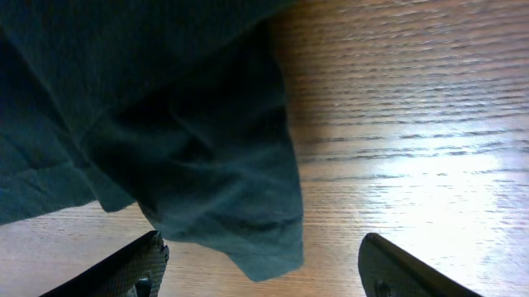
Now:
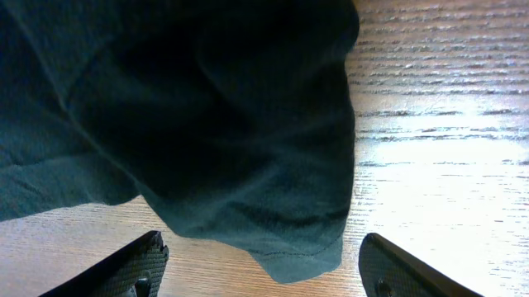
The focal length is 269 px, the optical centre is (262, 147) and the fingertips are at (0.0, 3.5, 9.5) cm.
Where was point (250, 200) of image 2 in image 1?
[221, 209]
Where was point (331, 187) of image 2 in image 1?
[283, 199]
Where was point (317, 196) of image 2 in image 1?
[274, 206]
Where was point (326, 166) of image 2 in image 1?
[278, 183]
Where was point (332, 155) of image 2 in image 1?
[280, 175]
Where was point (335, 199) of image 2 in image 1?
[288, 209]
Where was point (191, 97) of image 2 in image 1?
[168, 136]
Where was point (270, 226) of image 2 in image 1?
[238, 230]
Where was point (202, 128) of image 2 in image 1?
[180, 157]
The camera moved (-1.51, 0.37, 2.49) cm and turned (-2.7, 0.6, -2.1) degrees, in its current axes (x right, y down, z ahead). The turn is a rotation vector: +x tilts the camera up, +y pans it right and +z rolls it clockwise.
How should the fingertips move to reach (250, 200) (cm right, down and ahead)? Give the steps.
Match in image 1: (221, 209)
Lens distortion: small
Without the rotation = (221, 209) rotated by (2.7, -0.6, 2.1) degrees = (217, 194)
Parallax in x = 217 - 250 = -33 px
Pixels from centre = 217 - 262 = -45 px
Depth = (focal length × move right - pixels from centre × move ahead) / parallax = (269 × (-1.51) - (-45) × 2.49) / (-33) = (-406.19 - (-112.05)) / (-33) = -294.14 / (-33) = 8.9 cm
Right of the camera = (x - centre x) × depth / focal length = (250 - 262) × 8.9 / 269 = -0.4 cm
Down from the camera = (y - centre y) × depth / focal length = (200 - 147) × 8.9 / 269 = 1.8 cm
Offset = (right, down, depth) - fingertips = (-0.4, 1.8, 8.9) - (0.0, 3.5, 9.5) = (-0.4, -1.7, -0.6) cm
Between the fingers? no
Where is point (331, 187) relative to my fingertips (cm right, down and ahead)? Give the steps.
Match in image 1: (283, 199)
Lens distortion: small
Without the rotation = (283, 199) rotated by (2.7, -0.6, 2.1) degrees = (278, 187)
Parallax in x = 278 - 331 = -53 px
Pixels from centre = 278 - 262 = 16 px
Depth = (focal length × move right - pixels from centre × move ahead) / parallax = (269 × (-1.51) - 16 × 2.49) / (-53) = (-406.19 - 39.84) / (-53) = -446.03 / (-53) = 8.4 cm
Right of the camera = (x - centre x) × depth / focal length = (331 - 262) × 8.4 / 269 = 2.2 cm
Down from the camera = (y - centre y) × depth / focal length = (187 - 147) × 8.4 / 269 = 1.2 cm
Offset = (right, down, depth) - fingertips = (2.2, 1.2, 8.4) - (0.0, 3.5, 9.5) = (2.2, -2.3, -1.1) cm
Between the fingers? no
